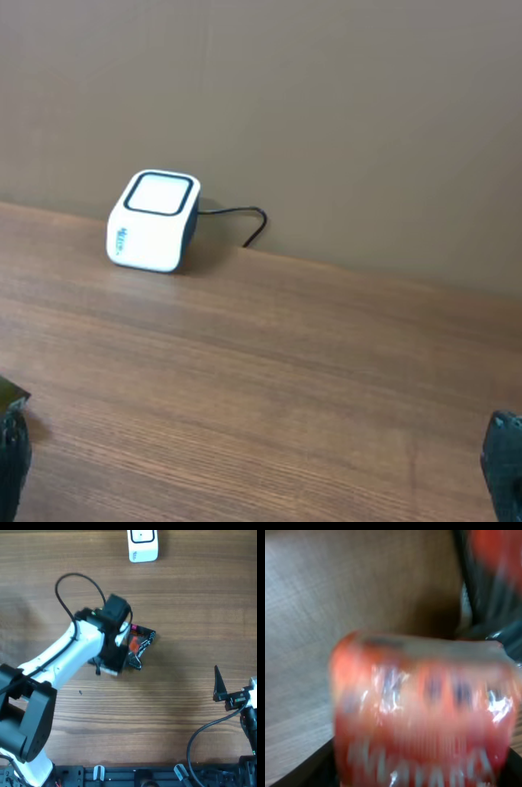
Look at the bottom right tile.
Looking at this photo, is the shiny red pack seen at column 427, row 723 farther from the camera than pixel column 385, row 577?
nope
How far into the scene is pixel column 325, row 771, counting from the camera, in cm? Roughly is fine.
7 centimetres
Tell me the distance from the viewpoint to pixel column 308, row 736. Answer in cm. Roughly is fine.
14 centimetres
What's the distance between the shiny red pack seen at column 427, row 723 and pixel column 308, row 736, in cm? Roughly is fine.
11 centimetres
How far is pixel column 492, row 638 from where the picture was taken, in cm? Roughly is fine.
11 centimetres
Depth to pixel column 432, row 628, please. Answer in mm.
115 millimetres
